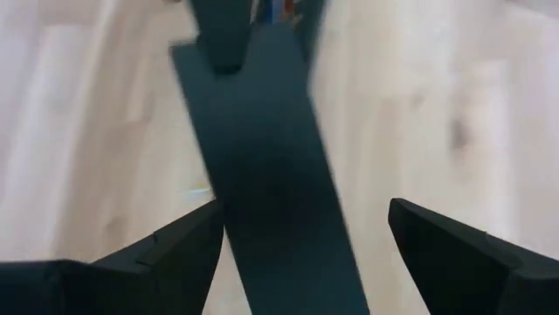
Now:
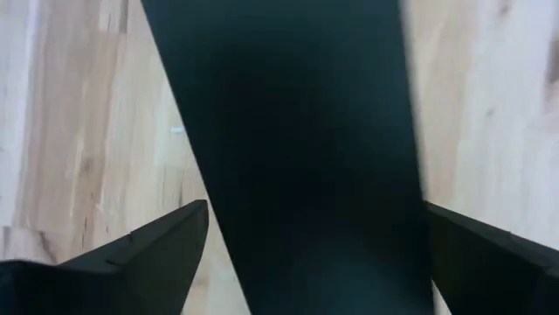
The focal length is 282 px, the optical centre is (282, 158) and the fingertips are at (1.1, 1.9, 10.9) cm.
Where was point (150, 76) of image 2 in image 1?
[169, 152]
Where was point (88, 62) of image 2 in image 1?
[120, 144]
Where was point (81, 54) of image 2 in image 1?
[115, 139]
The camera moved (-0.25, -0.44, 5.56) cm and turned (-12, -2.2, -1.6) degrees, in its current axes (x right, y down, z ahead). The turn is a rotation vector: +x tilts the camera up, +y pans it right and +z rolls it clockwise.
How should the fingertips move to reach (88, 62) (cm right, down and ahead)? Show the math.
Match in image 1: (120, 144)
Lens distortion: small
Corrected for the turn = (120, 144) rotated by (12, 2.2, 1.6) degrees = (130, 80)
Shift in x = 130 − 88 = 42 px
Pixels from centre = 130 − 282 = -152 px
Depth = (focal length × move right − pixels from centre × move ahead) ÷ shift = (282 × (-0.25) − (-152) × 5.56) ÷ 42 = (-70.5 − (-845.12)) ÷ 42 = 774.62 ÷ 42 = 18.4 cm
Right of the camera = (x − centre x) × depth ÷ focal length = (88 − 282) × 18.4 ÷ 282 = -12.7 cm
Down from the camera = (y − centre y) × depth ÷ focal length = (62 − 158) × 18.4 ÷ 282 = -6.3 cm
From the fingertips = (right, down, depth) − fingertips = (-12.7, -6.3, 18.4) − (1.1, 1.9, 10.9) = (-13.8, -8.2, 7.5) cm
Between the fingers? no
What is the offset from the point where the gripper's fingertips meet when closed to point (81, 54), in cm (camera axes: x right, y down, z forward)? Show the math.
Match in image 1: (115, 139)
Lens distortion: small
Corrected for the turn = (115, 139) rotated by (12, 2.2, 1.6) degrees = (125, 74)
Shift in x = 125 − 81 = 44 px
Pixels from centre = 125 − 282 = -157 px
Depth = (focal length × move right − pixels from centre × move ahead) ÷ shift = (282 × (-0.25) − (-157) × 5.56) ÷ 44 = (-70.5 − (-872.92)) ÷ 44 = 802.42 ÷ 44 = 18.2 cm
Right of the camera ≈ -13.1 cm
Down from the camera ≈ -6.8 cm
From the fingertips = (right, down, depth) − fingertips = (-13.1, -6.8, 18.2) − (1.1, 1.9, 10.9) = (-14.2, -8.7, 7.3) cm
Between the fingers? no
